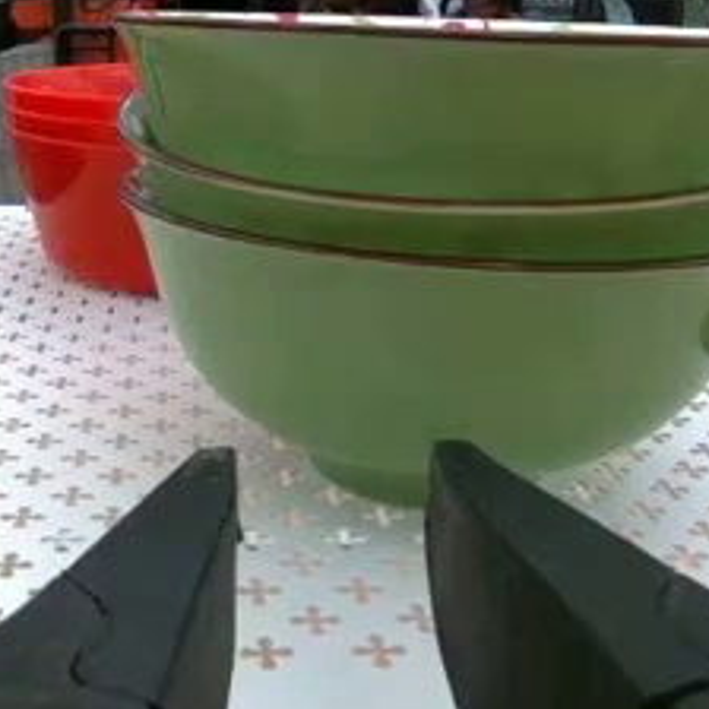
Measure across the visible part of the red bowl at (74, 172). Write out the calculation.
Real span ≈ 4.3 cm
Edge pixels: (72, 144), (94, 284)
Apparent span = √((94 - 72)² + (284 - 144)²) = 142 px
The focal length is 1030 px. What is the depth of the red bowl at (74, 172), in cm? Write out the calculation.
Distance = focal length · real span / apparent span = 1030 · 4.3 / 142 = 31.2 cm
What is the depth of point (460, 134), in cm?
15.2
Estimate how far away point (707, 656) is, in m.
0.06
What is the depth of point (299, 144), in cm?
16.1
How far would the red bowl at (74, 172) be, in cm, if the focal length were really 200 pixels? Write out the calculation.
Distance = focal length · real span / apparent span = 200 · 4.3 / 142 = 6.1 cm
